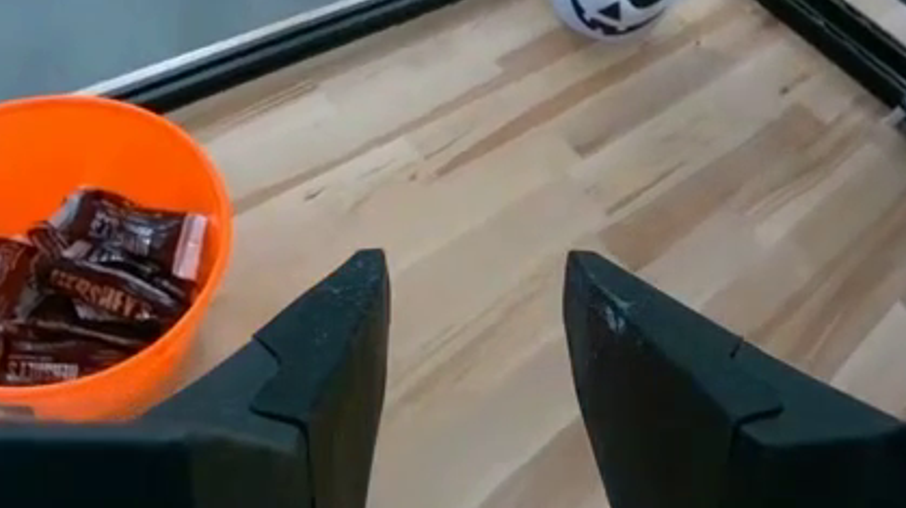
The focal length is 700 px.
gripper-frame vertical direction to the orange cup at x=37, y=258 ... Down.
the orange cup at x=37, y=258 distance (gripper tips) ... 27.3 cm.
